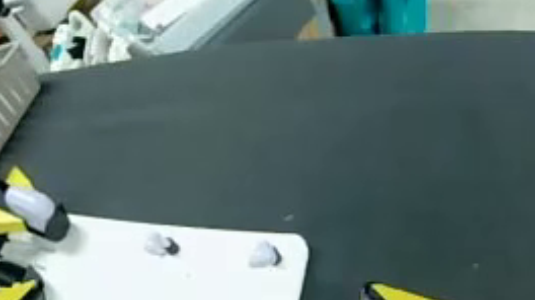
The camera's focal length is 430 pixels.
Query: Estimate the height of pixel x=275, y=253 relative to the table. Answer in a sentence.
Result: Its height is 1.5 centimetres.
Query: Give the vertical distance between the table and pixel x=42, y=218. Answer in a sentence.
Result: It's 4.9 centimetres up.
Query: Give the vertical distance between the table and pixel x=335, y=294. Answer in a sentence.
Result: It's 0.0 centimetres up.
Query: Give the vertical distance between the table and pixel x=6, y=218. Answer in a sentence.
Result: Its height is 5.7 centimetres.
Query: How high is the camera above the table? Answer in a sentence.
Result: The camera is at 26.5 centimetres.
